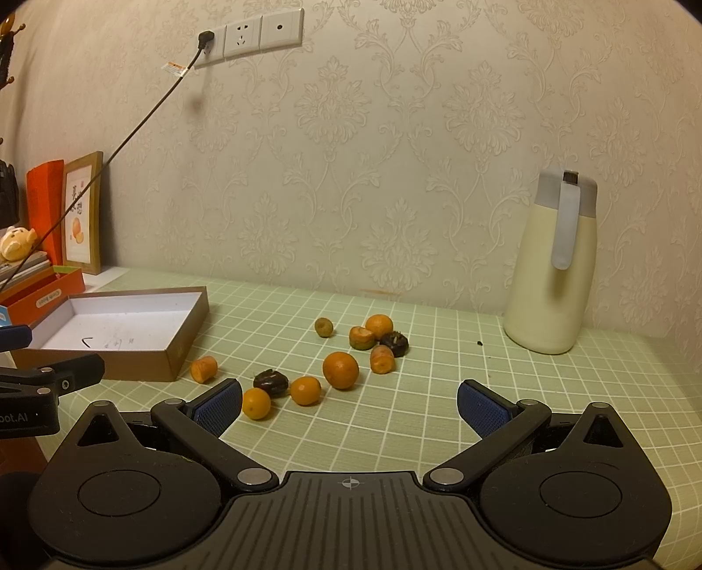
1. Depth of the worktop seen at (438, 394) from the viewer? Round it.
around 37 centimetres
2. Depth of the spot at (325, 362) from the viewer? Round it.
around 37 centimetres
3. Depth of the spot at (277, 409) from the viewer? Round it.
around 34 centimetres
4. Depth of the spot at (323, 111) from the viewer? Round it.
around 52 centimetres
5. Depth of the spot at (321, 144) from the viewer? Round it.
around 54 centimetres
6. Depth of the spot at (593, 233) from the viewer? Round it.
around 36 centimetres
